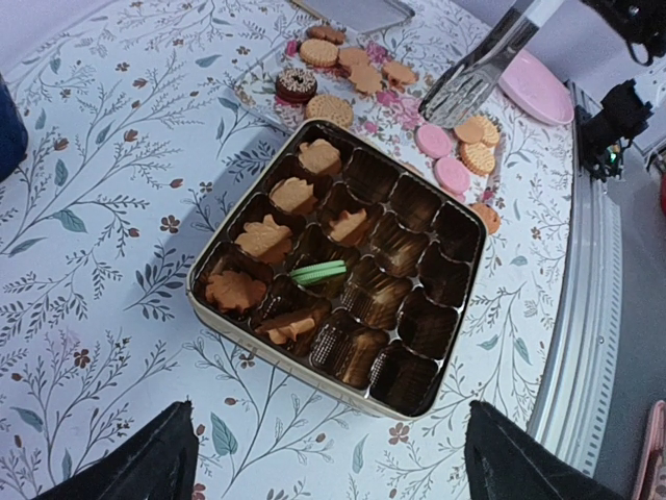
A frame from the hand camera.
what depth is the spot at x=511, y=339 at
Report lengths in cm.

31.5 cm, roughly.

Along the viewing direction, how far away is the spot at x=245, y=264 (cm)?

The depth is 23.5 cm.

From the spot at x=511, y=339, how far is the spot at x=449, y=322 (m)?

Close to 0.122 m.

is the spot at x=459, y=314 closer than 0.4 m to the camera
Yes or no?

yes

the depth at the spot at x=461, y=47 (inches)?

Its depth is about 20.2 in.

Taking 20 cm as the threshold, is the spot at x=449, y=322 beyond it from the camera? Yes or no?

yes

